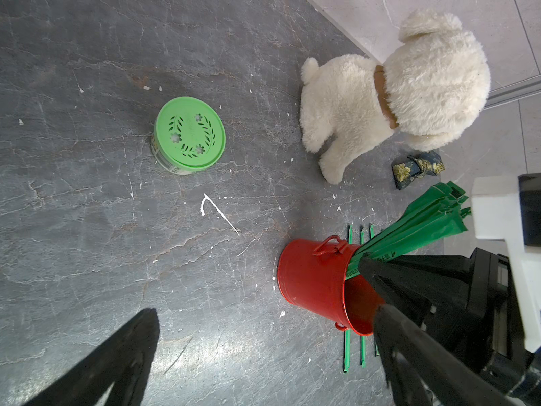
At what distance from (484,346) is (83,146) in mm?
344

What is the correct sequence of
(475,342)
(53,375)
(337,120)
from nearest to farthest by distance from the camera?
1. (475,342)
2. (53,375)
3. (337,120)

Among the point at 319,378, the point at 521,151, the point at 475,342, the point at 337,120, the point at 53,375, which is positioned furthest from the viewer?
the point at 521,151

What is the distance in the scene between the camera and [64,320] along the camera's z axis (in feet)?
0.642

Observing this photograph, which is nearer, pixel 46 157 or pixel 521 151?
pixel 46 157

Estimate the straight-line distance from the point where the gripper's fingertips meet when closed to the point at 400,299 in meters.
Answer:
0.155

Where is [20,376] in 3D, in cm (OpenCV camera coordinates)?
(-19.6, 12.7, 18.0)

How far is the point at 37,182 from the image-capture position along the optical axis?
189 mm

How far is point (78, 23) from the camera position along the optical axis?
0.209 meters

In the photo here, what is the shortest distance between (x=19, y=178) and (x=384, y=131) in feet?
1.326

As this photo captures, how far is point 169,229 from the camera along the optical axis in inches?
9.73

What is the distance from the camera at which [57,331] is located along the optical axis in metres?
0.193

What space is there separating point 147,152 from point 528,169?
946 mm

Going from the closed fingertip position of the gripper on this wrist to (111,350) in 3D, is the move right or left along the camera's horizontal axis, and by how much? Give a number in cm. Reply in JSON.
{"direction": "left", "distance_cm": 4.8}

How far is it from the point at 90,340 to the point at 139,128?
19.2cm

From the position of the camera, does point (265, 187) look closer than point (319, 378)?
Yes

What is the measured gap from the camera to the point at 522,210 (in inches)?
4.68

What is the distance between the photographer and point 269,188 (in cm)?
32.9

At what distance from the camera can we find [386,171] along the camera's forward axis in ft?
1.735

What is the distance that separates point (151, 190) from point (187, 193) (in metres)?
0.038

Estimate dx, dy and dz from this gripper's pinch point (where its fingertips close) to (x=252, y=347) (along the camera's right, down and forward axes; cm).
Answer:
(-2.2, 12.7, 20.2)

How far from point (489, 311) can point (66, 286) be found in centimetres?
32.7

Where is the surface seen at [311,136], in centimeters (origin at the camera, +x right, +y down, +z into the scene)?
(6.4, -9.9, 35.6)

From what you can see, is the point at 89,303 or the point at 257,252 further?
the point at 257,252

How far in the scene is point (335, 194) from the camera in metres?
0.417

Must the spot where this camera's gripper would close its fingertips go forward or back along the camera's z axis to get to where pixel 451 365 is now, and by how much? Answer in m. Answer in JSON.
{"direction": "back", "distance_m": 0.032}

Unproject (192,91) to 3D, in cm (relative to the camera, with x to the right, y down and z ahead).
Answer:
(-9.5, -12.7, 27.0)
